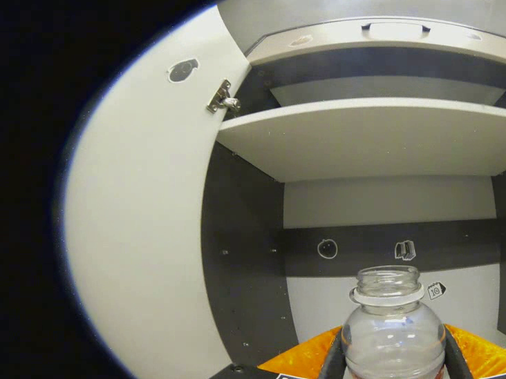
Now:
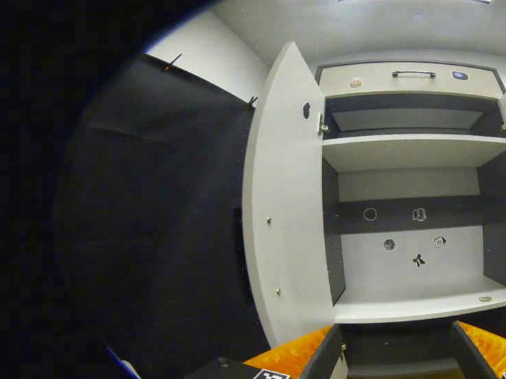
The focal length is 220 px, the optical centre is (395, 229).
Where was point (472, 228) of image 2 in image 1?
[484, 268]
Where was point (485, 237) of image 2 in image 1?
[503, 282]
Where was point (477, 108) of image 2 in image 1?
[497, 82]
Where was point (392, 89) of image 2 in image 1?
[359, 40]
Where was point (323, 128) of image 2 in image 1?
[227, 101]
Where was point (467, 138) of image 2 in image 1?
[494, 112]
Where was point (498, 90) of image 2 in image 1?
out of view
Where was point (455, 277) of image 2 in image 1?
hidden
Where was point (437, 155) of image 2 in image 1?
[435, 150]
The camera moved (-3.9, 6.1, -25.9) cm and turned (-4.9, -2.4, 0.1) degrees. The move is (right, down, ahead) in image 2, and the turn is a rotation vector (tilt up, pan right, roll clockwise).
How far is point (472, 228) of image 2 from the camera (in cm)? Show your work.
In image 1: (484, 268)
Lens distortion: too large to triangulate
Depth: about 70.8 cm
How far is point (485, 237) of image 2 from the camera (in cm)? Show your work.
In image 1: (503, 282)
Lens distortion: too large to triangulate
Depth: about 67.7 cm
